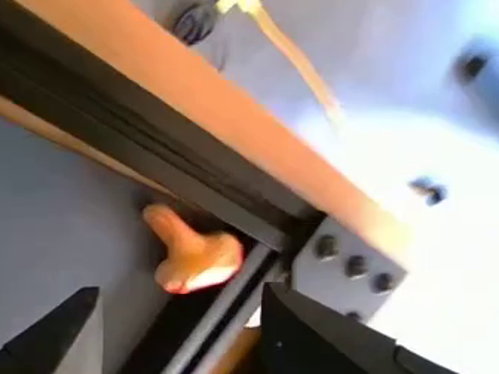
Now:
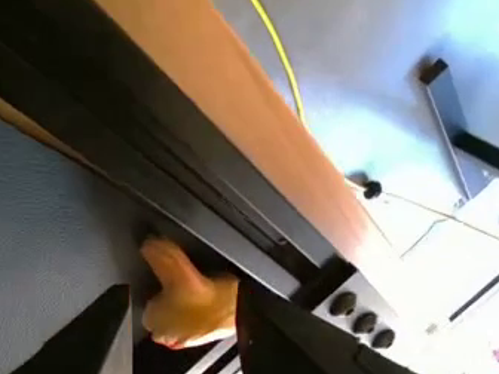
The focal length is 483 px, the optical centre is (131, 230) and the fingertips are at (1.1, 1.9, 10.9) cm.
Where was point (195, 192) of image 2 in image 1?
[181, 167]
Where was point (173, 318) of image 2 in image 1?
[176, 266]
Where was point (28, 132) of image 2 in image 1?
[31, 128]
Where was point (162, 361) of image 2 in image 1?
[175, 306]
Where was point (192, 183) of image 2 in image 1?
[178, 161]
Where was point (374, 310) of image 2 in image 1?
[364, 254]
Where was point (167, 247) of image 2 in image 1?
[162, 210]
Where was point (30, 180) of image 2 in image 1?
[33, 165]
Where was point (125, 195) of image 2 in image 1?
[121, 175]
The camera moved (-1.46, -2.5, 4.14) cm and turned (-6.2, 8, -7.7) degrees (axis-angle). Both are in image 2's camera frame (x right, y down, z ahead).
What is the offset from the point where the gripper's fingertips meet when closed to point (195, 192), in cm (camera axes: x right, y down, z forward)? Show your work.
Same point in image 1: (181, 167)
Lens distortion: small
With the camera's turn undone = (181, 167) rotated by (6.2, -8, 7.7) degrees = (125, 116)
Shift in y = 116 − 192 = -76 px
Pixels from centre = 116 − 230 = -114 px
Depth = (focal length × move down − pixels from centre × move ahead) / shift = (483 × (-2.5) − (-114) × 4.14) / (-76) = (-1207.5 − (-471.96)) / (-76) = -735.54 / (-76) = 9.7 cm
Right of the camera = (x − centre x) × depth / focal length = (195 − 131) × 9.7 / 483 = 1.3 cm
Down from the camera = (y − centre y) × depth / focal length = (192 − 230) × 9.7 / 483 = -0.8 cm
Offset = (right, down, depth) − fingertips = (1.3, -0.8, 9.7) − (1.1, 1.9, 10.9) = (0.2, -2.7, -1.2) cm
Between the fingers? no
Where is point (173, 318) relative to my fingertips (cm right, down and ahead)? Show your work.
Same point in image 1: (176, 266)
Lens distortion: small
With the camera's turn undone = (176, 266) rotated by (6.2, -8, 7.7) degrees = (107, 215)
Shift in y = 215 − 318 = -103 px
Pixels from centre = 215 − 230 = -15 px
Depth = (focal length × move down − pixels from centre × move ahead) / shift = (483 × (-2.5) − (-15) × 4.14) / (-103) = (-1207.5 − (-62.1)) / (-103) = -1145.4 / (-103) = 11.1 cm
Right of the camera = (x − centre x) × depth / focal length = (173 − 131) × 11.1 / 483 = 1.0 cm
Down from the camera = (y − centre y) × depth / focal length = (318 − 230) × 11.1 / 483 = 2.0 cm
Offset = (right, down, depth) − fingertips = (1.0, 2.0, 11.1) − (1.1, 1.9, 10.9) = (-0.1, 0.1, 0.2) cm
Between the fingers? yes
